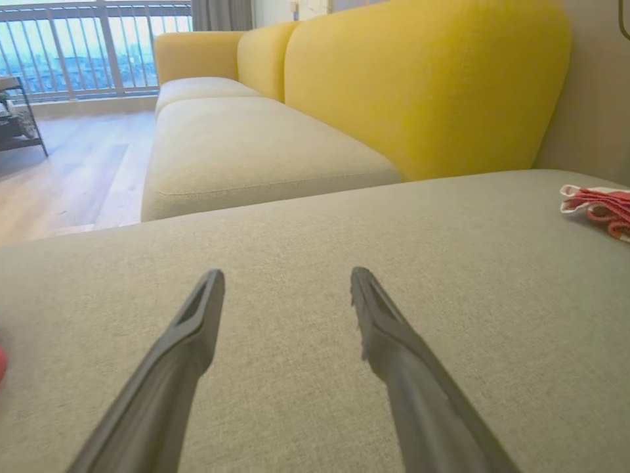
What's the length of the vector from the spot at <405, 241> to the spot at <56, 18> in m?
4.167
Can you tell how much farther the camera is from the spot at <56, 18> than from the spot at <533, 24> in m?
2.204
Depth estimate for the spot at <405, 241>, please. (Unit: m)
0.349
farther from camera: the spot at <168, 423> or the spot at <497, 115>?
spot at <497, 115>
